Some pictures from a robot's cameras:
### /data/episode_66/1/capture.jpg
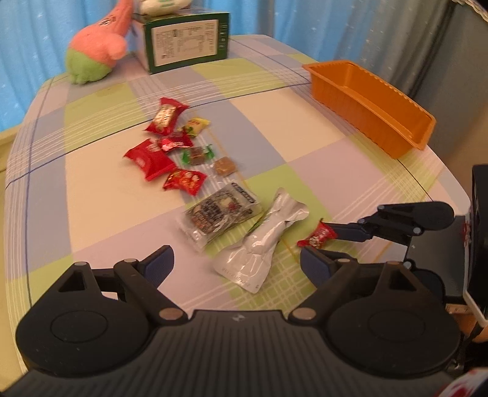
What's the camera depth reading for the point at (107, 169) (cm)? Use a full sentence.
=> Along the camera's viewing axis, the point at (107, 169) is 27.1 centimetres out.
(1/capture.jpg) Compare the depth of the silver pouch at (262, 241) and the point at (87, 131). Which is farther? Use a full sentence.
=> Of the silver pouch at (262, 241) and the point at (87, 131), the more remote from the camera is the point at (87, 131).
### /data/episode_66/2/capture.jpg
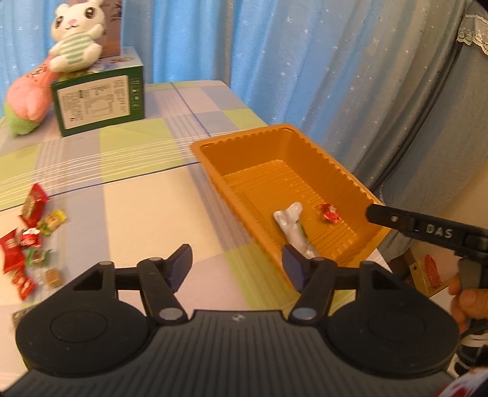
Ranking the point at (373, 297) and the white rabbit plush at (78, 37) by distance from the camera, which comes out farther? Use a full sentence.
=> Between the white rabbit plush at (78, 37) and the point at (373, 297), the one that lies farther from the camera is the white rabbit plush at (78, 37).
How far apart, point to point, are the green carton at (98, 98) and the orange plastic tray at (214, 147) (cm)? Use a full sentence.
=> Measured point to point, the green carton at (98, 98) and the orange plastic tray at (214, 147) are 27.8 centimetres apart.
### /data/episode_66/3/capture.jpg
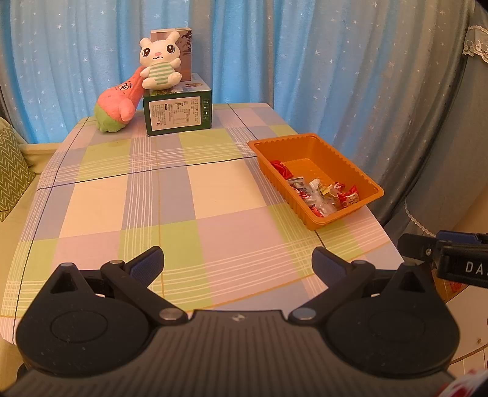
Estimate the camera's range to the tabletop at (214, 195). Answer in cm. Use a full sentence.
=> Measured from the camera, the tabletop at (214, 195) is 48.2 centimetres away.
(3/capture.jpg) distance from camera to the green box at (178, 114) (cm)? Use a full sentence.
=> The picture puts the green box at (178, 114) at a depth of 63.3 centimetres.
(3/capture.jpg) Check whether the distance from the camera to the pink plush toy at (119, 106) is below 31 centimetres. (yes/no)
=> no
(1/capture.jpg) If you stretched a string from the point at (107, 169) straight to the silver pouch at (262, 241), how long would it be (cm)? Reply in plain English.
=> Straight-line distance, the point at (107, 169) to the silver pouch at (262, 241): 22.3 centimetres.
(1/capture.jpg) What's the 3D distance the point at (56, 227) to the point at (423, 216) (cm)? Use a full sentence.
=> The point at (423, 216) lies at a distance from the point at (56, 227) of about 40.1 centimetres.
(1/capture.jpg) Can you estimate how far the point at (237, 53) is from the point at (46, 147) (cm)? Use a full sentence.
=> Measured in 3D, the distance from the point at (46, 147) to the point at (237, 53) is 51.0 centimetres.
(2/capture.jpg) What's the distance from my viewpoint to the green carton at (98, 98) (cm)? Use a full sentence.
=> The distance from the camera to the green carton at (98, 98) is 37.3 centimetres.
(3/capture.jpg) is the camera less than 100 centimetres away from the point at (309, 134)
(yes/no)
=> yes
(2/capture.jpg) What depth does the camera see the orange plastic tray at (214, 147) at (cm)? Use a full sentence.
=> The distance between the camera and the orange plastic tray at (214, 147) comes out to 34.5 centimetres.
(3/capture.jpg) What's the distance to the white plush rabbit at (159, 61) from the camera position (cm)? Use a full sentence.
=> From the lens, the white plush rabbit at (159, 61) is about 54.8 centimetres away.
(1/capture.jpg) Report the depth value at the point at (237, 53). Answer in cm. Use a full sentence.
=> The z-distance from the camera to the point at (237, 53) is 53.7 centimetres.
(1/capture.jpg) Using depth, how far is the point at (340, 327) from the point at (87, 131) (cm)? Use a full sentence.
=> Going straight from the point at (340, 327) to the point at (87, 131) covers 40.7 centimetres.
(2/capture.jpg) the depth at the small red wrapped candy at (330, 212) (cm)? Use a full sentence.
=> Seen from the camera, the small red wrapped candy at (330, 212) lies at a depth of 34.4 centimetres.
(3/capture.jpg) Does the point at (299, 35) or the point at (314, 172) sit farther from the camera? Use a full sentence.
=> Comparing the point at (314, 172) and the point at (299, 35), the more distant object is the point at (299, 35).
